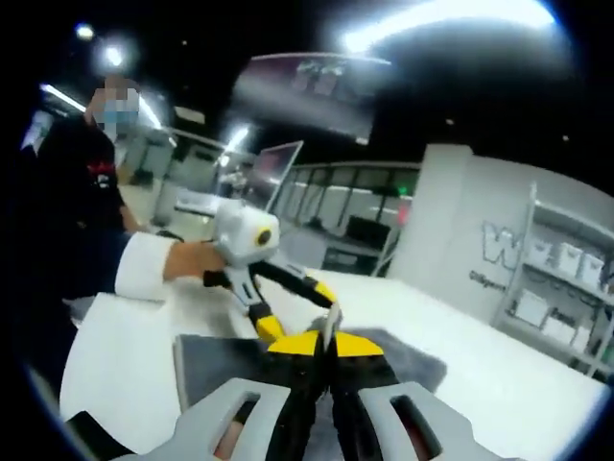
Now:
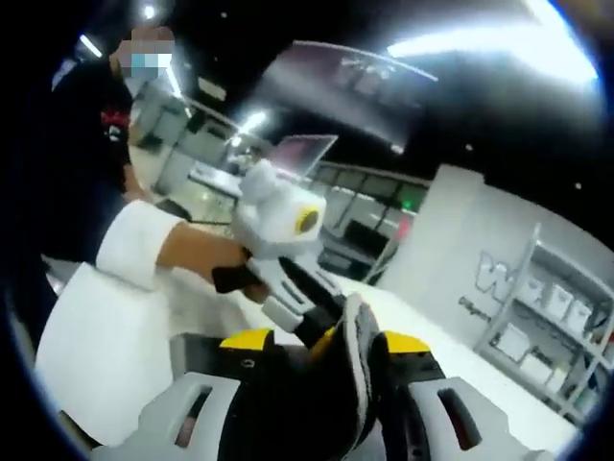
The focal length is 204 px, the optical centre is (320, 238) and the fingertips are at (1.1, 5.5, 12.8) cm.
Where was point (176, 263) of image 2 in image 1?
[177, 274]
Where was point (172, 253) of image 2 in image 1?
[173, 267]
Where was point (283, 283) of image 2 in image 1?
[243, 284]
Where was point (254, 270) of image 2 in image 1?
[227, 275]
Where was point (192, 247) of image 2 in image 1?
[187, 258]
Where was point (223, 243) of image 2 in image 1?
[211, 253]
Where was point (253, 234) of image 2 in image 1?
[229, 251]
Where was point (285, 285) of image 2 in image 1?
[244, 286]
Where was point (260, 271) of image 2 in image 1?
[231, 276]
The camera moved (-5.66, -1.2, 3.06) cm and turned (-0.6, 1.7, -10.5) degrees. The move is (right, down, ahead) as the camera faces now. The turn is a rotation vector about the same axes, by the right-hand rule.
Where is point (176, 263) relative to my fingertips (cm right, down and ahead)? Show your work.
In image 1: (177, 274)
Lens distortion: too large to triangulate
Depth by eye ≈ 21.7 cm
Right of the camera ≈ -19.0 cm
Down from the camera ≈ 3.2 cm
Offset = (right, down, depth) − fingertips = (-19.0, 3.2, 21.7) − (1.1, 5.5, 12.8) = (-20.1, -2.3, 8.9) cm
Between the fingers? no
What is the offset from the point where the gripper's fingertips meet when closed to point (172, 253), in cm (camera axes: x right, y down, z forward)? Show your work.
In image 1: (173, 267)
Lens distortion: too large to triangulate
Depth by eye ≈ 21.0 cm
Right of the camera ≈ -19.0 cm
Down from the camera ≈ 1.8 cm
Offset = (right, down, depth) − fingertips = (-19.0, 1.8, 21.0) − (1.1, 5.5, 12.8) = (-20.1, -3.7, 8.2) cm
Between the fingers? no
